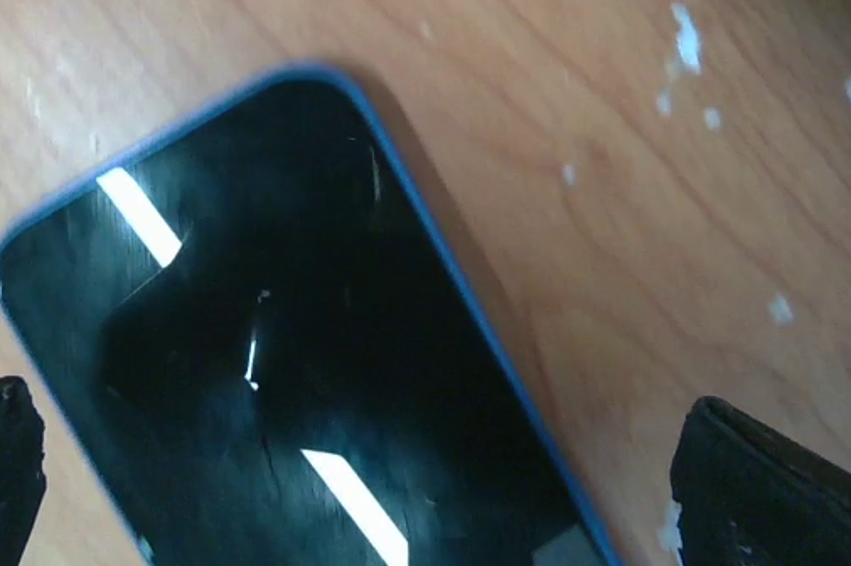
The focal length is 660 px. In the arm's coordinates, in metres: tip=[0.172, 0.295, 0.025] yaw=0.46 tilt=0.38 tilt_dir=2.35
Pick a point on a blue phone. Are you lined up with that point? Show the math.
Blue phone: pixel (245, 314)
Where the gripper would land: (369, 387)
Offset right in the image: about -0.020 m
Offset up in the image: about 0.012 m
Image right, in the arm's axes = (cos(yaw), sin(yaw)) = (cos(0.46), sin(0.46)) = (0.896, 0.444)
Image up, in the arm's axes = (-sin(yaw), cos(yaw)) = (-0.444, 0.896)
Move = offset right * image right + offset up * image up = -0.020 * (0.896, 0.444) + 0.012 * (-0.444, 0.896) = (-0.023, 0.002) m
Target = tip + move = (0.172, 0.295) + (-0.023, 0.002) = (0.149, 0.297) m
Distance to move = sqrt((-0.023)^2 + 0.002^2) = 0.023 m
Lined up (within 0.02 m)? 0.023 >= 0.02, so no
